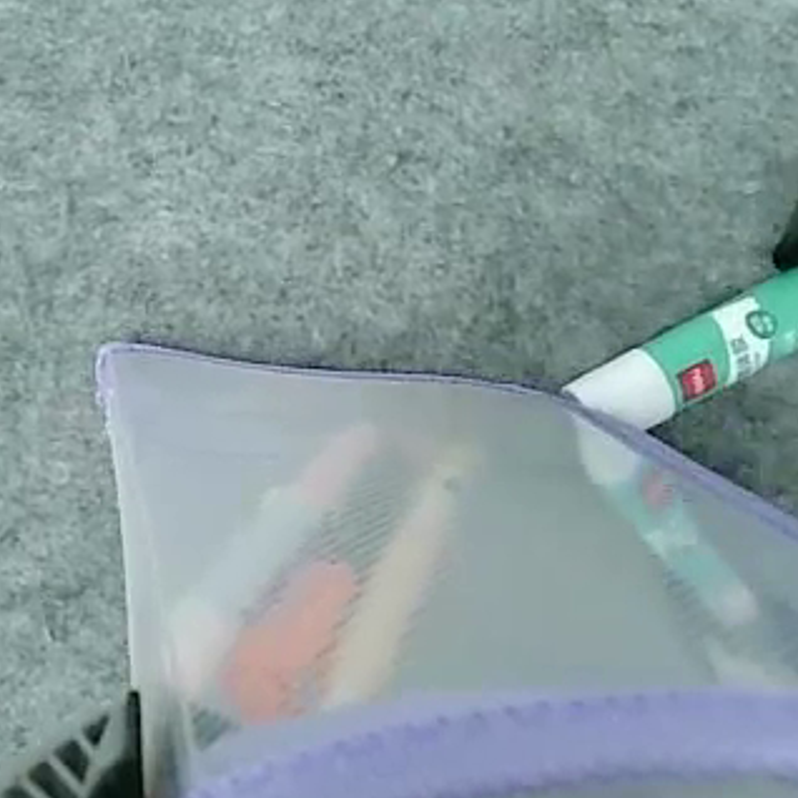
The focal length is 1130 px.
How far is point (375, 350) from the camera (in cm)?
30.0
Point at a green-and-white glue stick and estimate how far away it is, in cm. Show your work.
Location: (789, 312)
Opposite edges: (714, 309), (748, 376)
Span in pixels = sqrt((748 - 714)^2 + (376 - 309)^2) = 75 px
Actual span: about 1.9 cm
Distance from the camera = focal length * actual span / span in pixels = 1130 * 1.9 / 75 = 28.6 cm
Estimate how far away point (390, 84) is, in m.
0.31
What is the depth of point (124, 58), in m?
0.31
